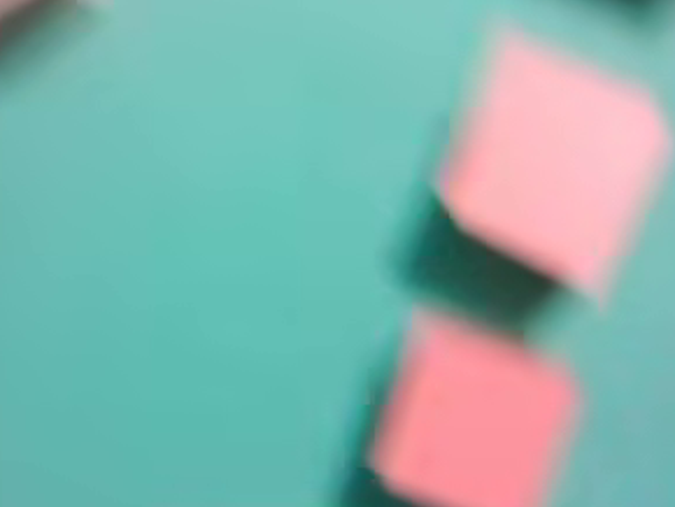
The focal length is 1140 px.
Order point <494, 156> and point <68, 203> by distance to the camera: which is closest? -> Point <494, 156>.
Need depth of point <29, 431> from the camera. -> 24.9 centimeters.
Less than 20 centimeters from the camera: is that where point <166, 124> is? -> No.
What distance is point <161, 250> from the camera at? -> 24.4 centimeters.
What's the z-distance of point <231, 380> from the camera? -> 24.3 centimeters.
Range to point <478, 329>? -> 23.3 centimeters.
